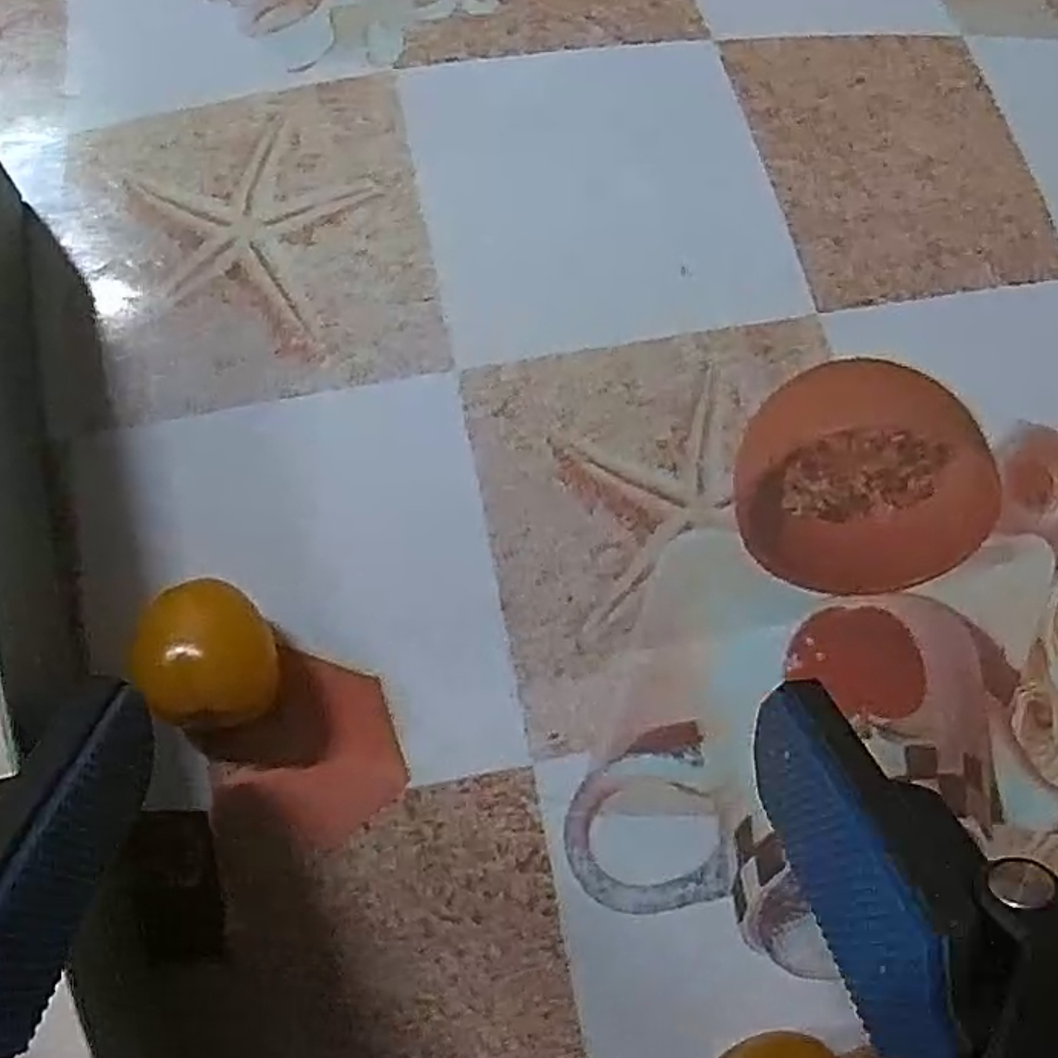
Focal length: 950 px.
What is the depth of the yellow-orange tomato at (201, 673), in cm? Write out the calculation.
Physical size ≈ 2.1 cm
Edge pixels: (201, 578), (201, 727)
Size in the image = 727 - 578 = 149 px
Depth = focal length · physical size / size in the image = 950 · 2.1 / 149 = 13.4 cm
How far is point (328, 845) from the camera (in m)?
0.133
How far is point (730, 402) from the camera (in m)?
0.155
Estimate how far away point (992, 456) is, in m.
0.153
